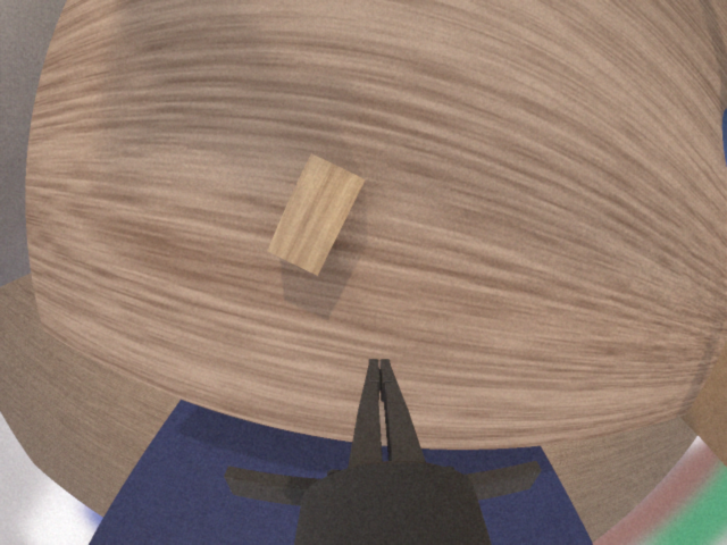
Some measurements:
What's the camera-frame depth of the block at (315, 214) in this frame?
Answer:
Looking through the camera, the block at (315, 214) is about 5.2 in away.
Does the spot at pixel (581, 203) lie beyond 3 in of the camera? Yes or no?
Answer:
yes
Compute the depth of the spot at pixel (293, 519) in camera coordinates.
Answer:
The estimated depth of the spot at pixel (293, 519) from the camera is 14.7 in.
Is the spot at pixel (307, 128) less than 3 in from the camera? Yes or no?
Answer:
no
